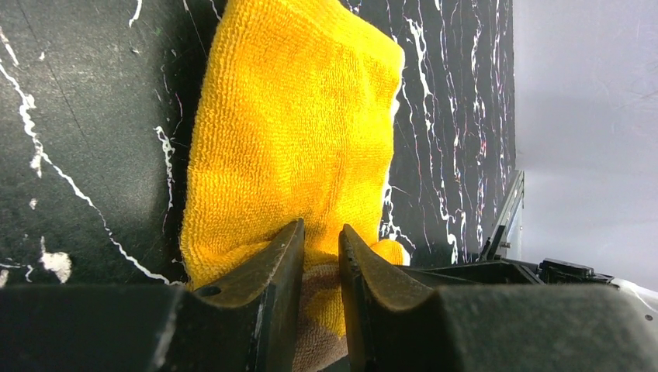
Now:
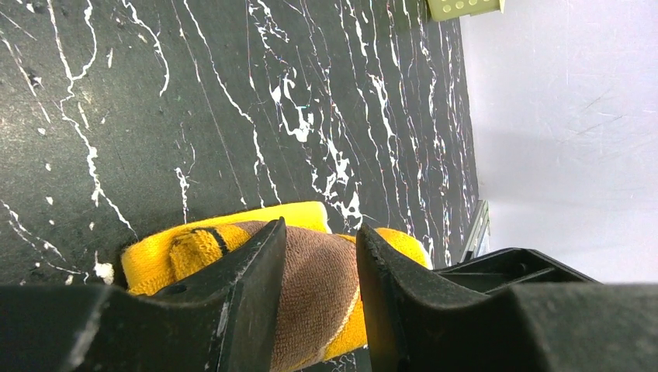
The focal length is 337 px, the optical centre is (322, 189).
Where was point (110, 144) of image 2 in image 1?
[55, 91]
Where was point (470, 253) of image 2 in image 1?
[502, 227]
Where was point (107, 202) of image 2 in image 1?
[56, 172]
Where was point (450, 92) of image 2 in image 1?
[495, 47]
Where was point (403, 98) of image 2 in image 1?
[443, 51]
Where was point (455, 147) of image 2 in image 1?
[495, 111]
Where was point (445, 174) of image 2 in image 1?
[482, 141]
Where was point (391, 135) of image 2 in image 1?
[428, 94]
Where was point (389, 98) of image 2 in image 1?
[428, 50]
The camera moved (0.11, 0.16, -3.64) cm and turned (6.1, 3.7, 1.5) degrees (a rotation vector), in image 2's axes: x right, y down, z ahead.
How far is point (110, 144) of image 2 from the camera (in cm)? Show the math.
In image 1: (55, 91)
Lens distortion: small
Corrected for the turn = (55, 91) rotated by (-6.1, -3.7, -1.5) degrees = (23, 132)
Shift in x = 23 − 110 = -87 px
Pixels from centre = 23 − 322 = -299 px
Depth = (focal length × move right − pixels from centre × move ahead) ÷ shift = (337 × 0.11 − (-299) × (-3.64)) ÷ (-87) = (37.07 − 1088.36) ÷ (-87) = -1051.29 ÷ (-87) = 12.1 cm
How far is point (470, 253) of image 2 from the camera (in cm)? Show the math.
In image 1: (502, 227)
Lens distortion: small
Corrected for the turn = (502, 227) rotated by (-6.1, -3.7, -1.5) degrees = (479, 258)
Shift in x = 479 − 470 = 9 px, too small to triangulate
Estimated depth ≈ 62.6 cm
